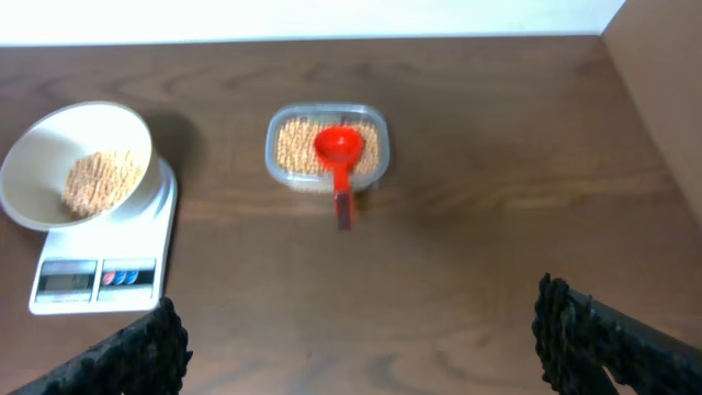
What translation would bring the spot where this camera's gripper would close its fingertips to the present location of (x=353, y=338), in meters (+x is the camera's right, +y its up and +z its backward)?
(0.008, -0.139, -0.337)

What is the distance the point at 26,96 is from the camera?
0.578m

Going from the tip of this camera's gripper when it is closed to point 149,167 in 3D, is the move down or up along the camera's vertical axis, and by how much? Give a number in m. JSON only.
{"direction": "up", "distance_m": 0.068}

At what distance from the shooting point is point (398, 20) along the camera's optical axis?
62.9 cm

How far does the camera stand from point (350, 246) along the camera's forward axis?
481 millimetres

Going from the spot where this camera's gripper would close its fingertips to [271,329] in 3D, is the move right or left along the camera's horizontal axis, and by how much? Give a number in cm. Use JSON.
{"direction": "left", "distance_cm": 9.3}

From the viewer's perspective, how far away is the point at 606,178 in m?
0.541

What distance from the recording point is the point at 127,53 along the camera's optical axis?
621 millimetres

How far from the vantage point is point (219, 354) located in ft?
1.381

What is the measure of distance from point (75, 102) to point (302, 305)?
49.9 cm

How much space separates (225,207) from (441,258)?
0.306 meters

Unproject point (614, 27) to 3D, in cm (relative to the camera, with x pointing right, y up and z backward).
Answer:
(50.1, 31.5, -66.1)

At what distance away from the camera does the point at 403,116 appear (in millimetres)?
578

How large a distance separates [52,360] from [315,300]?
12.36 inches

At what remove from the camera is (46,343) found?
42.1cm

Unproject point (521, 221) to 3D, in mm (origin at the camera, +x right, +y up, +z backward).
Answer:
(247, -36, -503)

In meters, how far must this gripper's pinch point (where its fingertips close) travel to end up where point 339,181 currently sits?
0.346

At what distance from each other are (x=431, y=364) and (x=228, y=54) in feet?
1.912

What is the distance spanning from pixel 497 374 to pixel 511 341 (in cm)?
4.3

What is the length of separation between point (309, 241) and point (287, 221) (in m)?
0.044

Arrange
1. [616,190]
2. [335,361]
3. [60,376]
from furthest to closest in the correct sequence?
[616,190], [335,361], [60,376]

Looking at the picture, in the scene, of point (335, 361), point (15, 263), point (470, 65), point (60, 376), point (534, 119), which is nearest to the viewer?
point (60, 376)

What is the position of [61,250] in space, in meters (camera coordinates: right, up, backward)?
(-0.362, -0.070, -0.446)

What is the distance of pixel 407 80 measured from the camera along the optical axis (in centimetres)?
61.4

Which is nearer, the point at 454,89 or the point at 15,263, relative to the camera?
the point at 15,263

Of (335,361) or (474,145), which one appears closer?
(335,361)

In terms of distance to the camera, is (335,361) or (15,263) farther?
(15,263)
